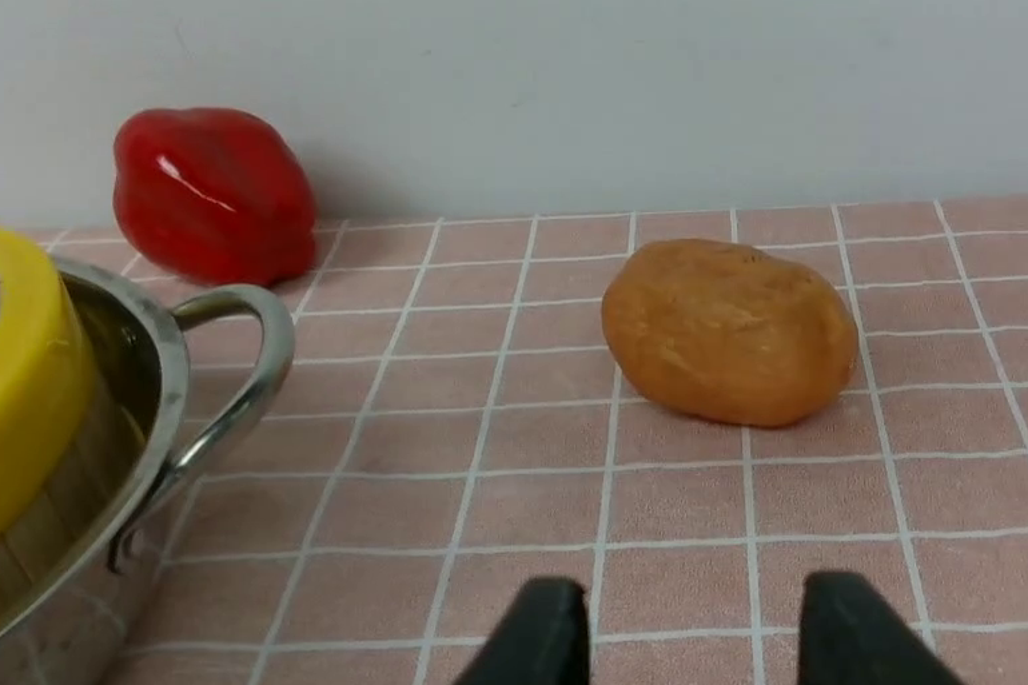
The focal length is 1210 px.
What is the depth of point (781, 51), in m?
0.550
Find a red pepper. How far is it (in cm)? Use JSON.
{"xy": [211, 184], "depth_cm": 52.1}
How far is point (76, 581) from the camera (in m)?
0.290
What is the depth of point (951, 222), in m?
0.548
